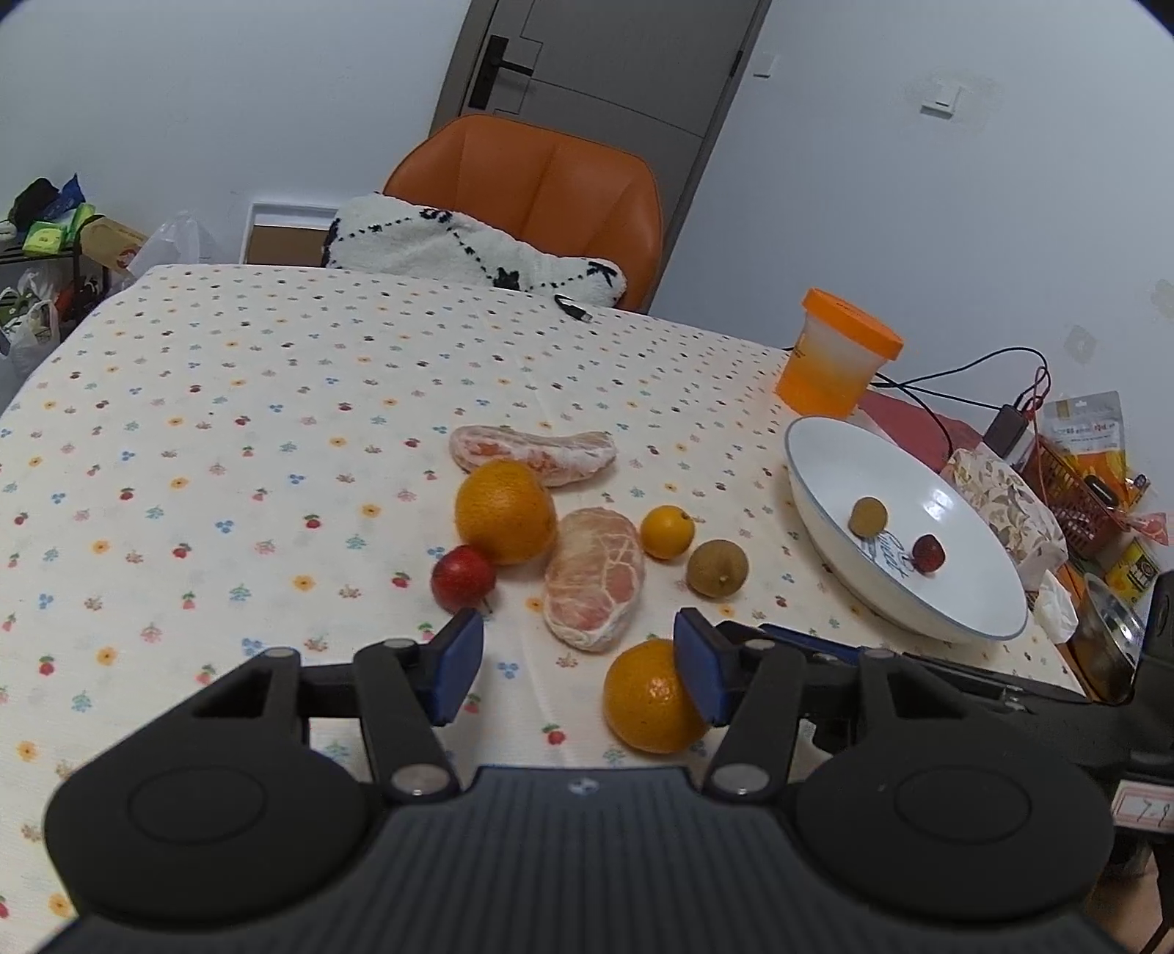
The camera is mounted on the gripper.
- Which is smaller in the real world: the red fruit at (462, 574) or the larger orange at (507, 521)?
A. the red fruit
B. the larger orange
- A
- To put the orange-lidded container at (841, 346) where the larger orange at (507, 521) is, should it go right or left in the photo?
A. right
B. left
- B
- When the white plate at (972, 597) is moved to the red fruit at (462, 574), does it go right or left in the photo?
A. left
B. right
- A
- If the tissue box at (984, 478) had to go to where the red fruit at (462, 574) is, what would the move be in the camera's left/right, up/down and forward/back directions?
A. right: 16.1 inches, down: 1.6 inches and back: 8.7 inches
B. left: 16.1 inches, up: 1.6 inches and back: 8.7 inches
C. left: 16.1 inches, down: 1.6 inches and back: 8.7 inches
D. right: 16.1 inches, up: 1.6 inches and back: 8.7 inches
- C
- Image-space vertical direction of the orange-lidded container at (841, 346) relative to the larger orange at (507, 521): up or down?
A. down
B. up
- B
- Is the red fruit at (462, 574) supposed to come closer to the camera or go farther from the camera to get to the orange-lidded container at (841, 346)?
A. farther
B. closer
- A
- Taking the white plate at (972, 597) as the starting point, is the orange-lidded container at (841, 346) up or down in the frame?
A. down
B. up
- B
